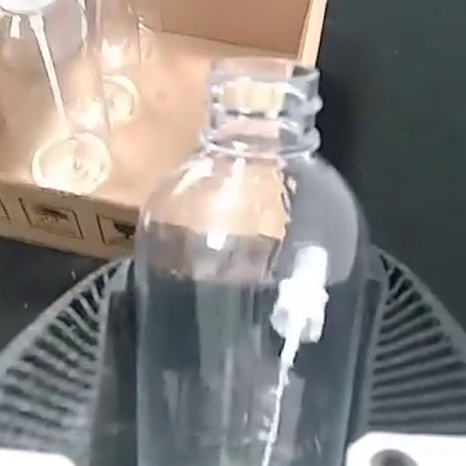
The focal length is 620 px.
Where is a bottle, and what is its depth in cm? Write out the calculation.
Position in the image: (251, 258)
Edge pixels: (135, 279), (366, 279)
Size in pixels = 366 - 135 = 231 px
True size ≈ 4.0 cm
Depth = focal length × true size / size in pixels = 620 × 4.0 / 231 = 10.7 cm
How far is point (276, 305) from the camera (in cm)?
10.1
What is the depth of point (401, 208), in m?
0.288
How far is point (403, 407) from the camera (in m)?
0.084
